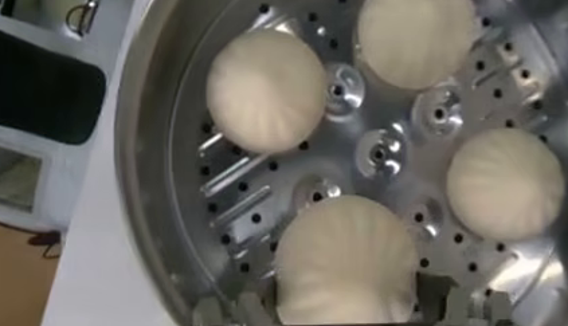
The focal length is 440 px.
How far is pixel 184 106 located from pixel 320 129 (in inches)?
3.55

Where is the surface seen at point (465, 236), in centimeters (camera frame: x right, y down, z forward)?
(12.5, 5.1, 29.0)

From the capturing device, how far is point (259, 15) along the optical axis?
1.005ft

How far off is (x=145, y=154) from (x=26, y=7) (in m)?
1.006

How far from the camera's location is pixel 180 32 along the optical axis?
0.271 metres

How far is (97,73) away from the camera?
0.982 metres

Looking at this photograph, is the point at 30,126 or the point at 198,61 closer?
the point at 198,61

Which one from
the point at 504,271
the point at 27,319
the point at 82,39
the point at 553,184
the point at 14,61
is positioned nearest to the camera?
the point at 553,184

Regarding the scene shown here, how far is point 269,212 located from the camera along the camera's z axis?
0.300m

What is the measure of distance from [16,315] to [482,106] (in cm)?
134.0

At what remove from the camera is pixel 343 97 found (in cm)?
29.9

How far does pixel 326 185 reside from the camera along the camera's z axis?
297mm

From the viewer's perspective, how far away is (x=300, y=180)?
0.299m

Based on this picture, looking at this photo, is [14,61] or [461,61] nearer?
[461,61]

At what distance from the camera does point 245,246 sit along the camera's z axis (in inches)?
11.80

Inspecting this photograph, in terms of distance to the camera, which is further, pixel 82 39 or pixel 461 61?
pixel 82 39

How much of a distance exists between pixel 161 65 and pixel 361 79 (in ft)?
0.413

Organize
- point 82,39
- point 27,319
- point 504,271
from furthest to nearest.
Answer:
point 27,319, point 82,39, point 504,271

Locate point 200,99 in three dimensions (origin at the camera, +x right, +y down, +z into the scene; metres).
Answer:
(-0.054, -0.041, 0.306)

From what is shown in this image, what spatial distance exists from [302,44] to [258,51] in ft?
0.095

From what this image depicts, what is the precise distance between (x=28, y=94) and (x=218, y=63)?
744mm

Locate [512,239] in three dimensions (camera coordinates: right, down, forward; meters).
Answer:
(0.143, 0.048, 0.260)

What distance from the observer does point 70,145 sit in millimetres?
980
